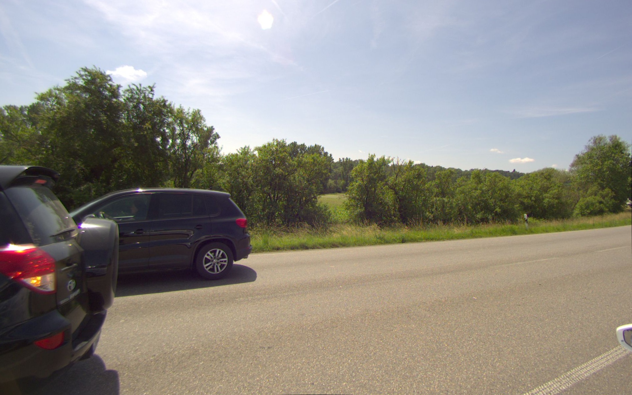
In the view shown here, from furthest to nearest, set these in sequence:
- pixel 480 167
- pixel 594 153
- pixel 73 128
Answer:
pixel 594 153 → pixel 480 167 → pixel 73 128

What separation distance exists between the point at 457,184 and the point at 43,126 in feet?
98.2

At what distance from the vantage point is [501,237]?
13.7 m

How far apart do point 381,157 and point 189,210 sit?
1763 cm

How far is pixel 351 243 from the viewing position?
11027 millimetres

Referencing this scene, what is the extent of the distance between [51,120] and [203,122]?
657cm

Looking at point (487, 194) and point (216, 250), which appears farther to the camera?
point (487, 194)

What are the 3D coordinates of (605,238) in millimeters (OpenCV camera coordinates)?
(12122, 1579, 13692)

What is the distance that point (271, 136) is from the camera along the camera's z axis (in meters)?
19.8

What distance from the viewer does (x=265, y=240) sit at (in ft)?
21.5

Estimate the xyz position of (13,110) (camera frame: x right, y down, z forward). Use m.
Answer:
(-13.59, -3.85, 14.47)

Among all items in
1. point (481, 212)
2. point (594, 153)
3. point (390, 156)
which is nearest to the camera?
point (390, 156)

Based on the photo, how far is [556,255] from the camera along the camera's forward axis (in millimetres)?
9187

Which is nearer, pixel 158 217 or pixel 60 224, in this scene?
pixel 60 224

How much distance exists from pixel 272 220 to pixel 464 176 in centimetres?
2772

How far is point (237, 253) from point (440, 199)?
2201 centimetres

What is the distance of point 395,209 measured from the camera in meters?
24.9

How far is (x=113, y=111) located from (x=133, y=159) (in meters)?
3.55

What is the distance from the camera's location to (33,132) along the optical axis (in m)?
15.4

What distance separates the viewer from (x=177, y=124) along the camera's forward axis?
17.1 metres

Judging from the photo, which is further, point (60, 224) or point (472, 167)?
point (472, 167)

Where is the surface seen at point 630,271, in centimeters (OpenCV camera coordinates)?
(695, 153, 721)

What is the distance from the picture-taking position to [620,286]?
233 inches
